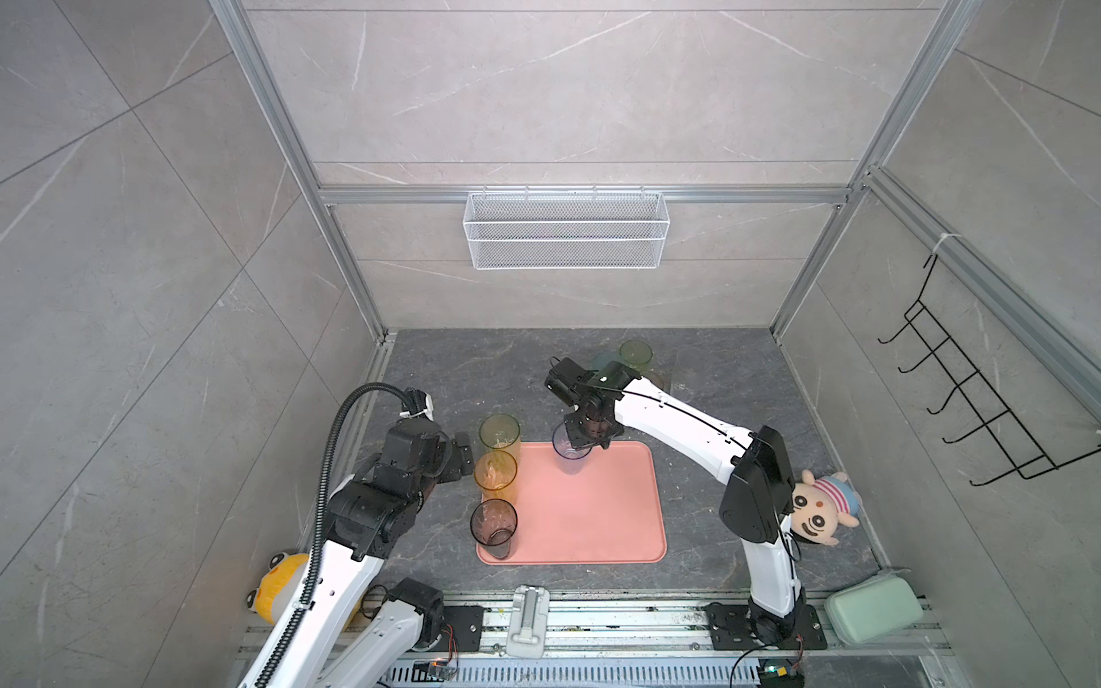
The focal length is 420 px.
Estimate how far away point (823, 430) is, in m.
1.08
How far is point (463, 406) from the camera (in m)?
1.07
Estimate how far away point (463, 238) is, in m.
0.90
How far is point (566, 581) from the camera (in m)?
0.80
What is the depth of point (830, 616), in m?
0.74
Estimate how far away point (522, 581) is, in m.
0.80
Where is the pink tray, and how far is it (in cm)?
(535, 513), 93.9 cm
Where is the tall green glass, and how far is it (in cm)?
(495, 427), 86.3 cm
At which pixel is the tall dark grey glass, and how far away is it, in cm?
(492, 528), 83.7 cm
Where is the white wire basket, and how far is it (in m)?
(515, 238), 0.957 m
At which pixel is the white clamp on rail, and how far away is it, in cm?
(526, 637), 71.8 cm
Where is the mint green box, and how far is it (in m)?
(848, 618), 0.724 m
